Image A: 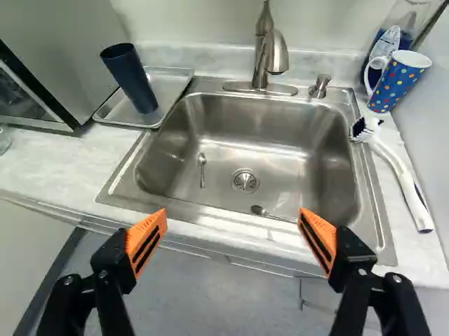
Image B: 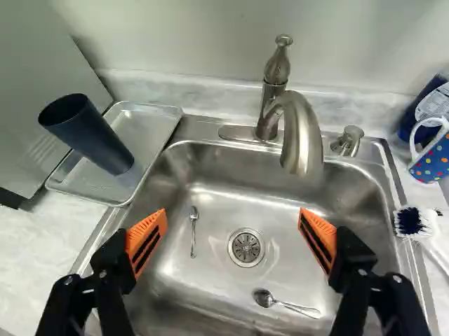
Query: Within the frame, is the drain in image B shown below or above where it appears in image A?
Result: Below.
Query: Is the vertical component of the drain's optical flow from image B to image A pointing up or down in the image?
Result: Up.
